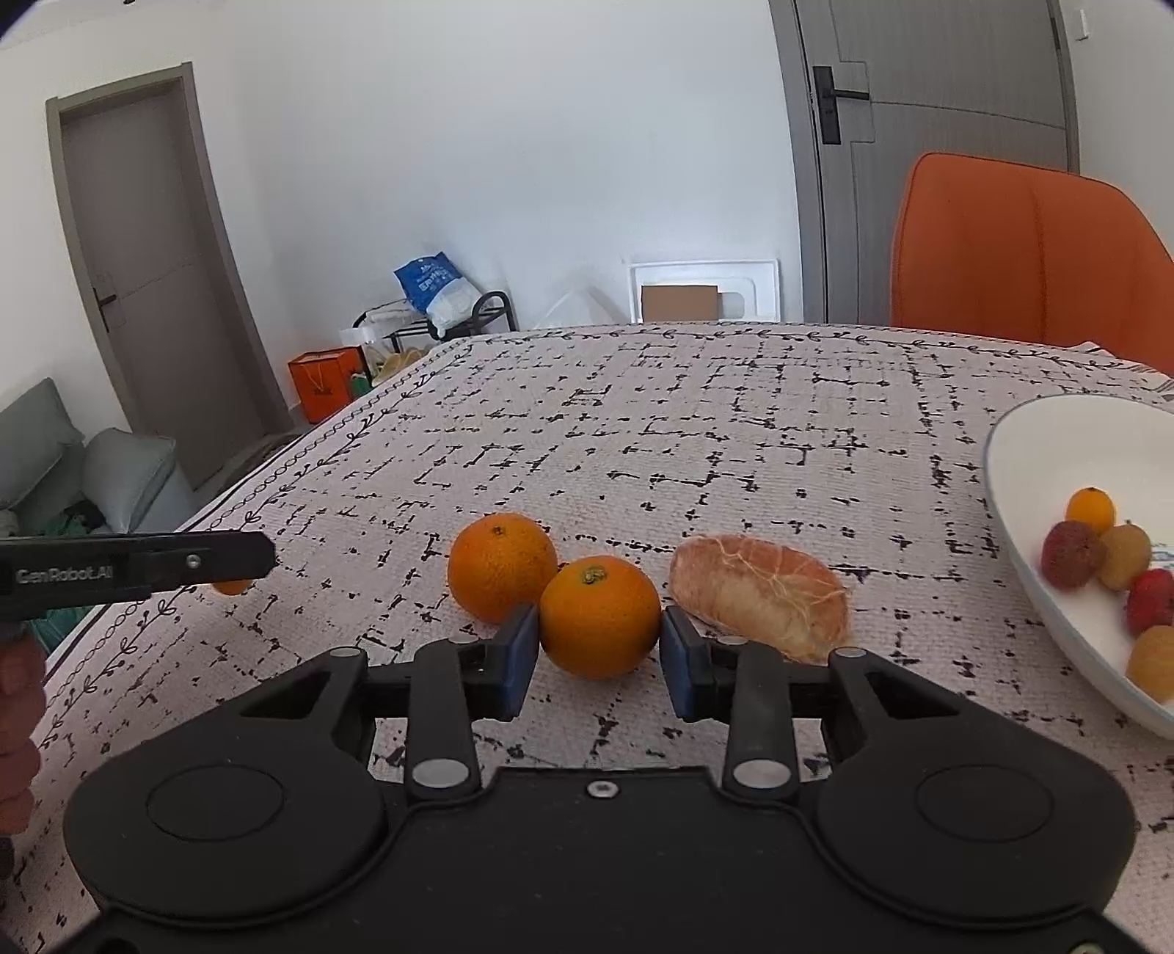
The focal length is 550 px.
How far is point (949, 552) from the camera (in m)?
0.186
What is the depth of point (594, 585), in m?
0.136
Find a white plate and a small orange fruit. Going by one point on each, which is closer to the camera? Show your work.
White plate: at (1049, 448), depth: about 18.7 cm
Small orange fruit: at (601, 607), depth: about 13.1 cm
Depths: 13.1 < 18.7
Answer: small orange fruit
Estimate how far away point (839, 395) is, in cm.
30.2
